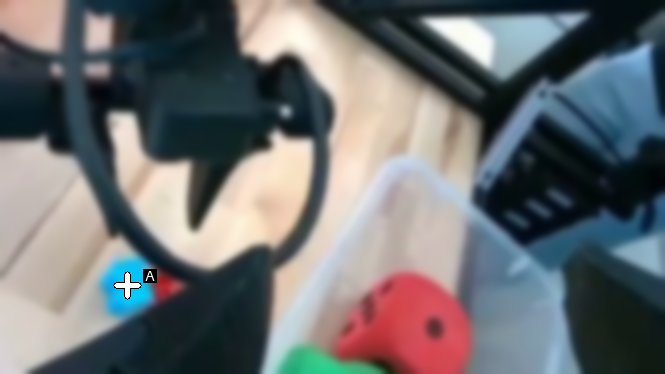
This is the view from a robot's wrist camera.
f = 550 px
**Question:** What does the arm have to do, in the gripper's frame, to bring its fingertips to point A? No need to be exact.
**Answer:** 17 centimetres left, 14 centimetres down and 22 centimetres forward in the gripper frame.

